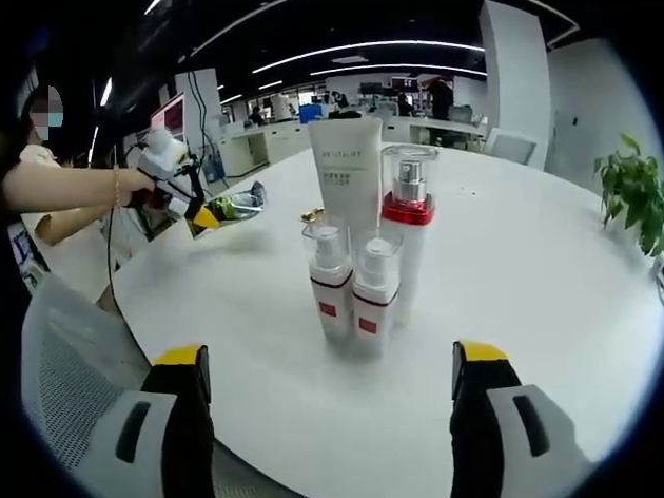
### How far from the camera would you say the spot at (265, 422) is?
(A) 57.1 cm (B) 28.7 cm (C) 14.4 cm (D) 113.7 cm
C

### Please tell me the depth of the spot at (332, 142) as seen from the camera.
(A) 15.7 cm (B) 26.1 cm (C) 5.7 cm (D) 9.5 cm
A

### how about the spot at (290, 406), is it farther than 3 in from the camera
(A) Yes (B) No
A

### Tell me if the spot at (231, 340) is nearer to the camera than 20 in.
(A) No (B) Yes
B

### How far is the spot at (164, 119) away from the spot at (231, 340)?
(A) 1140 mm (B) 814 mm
B

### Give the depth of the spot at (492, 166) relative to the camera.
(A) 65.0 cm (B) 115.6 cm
A

